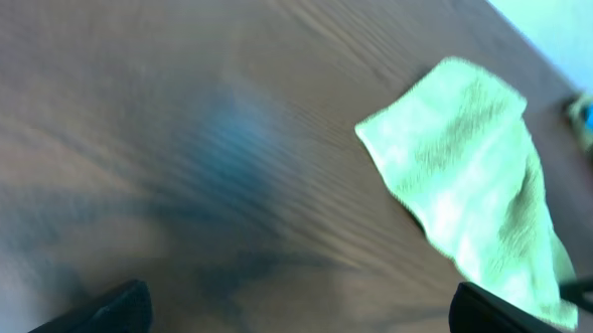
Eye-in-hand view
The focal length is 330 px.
<question>find the forward offset of the green cloth located at (448,141) from the fingertips along the approach axis
Use centimetres. Format: JSON</question>
<answer>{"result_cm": 20.1}</answer>
<question>Before grasping the green cloth located at (448,141), should you move the gripper right? Format: JSON</question>
<answer>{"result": true}</answer>
